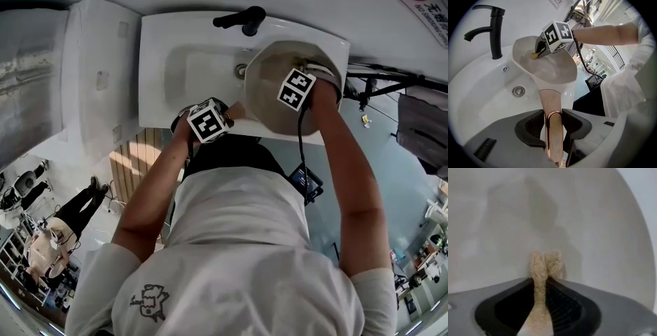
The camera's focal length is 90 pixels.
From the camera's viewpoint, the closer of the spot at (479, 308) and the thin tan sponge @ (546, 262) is the spot at (479, 308).
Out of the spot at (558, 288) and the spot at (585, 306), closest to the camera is the spot at (585, 306).
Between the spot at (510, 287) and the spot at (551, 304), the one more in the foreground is the spot at (510, 287).
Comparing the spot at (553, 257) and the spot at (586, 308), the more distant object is the spot at (553, 257).
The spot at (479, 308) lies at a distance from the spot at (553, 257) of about 9.3 cm.
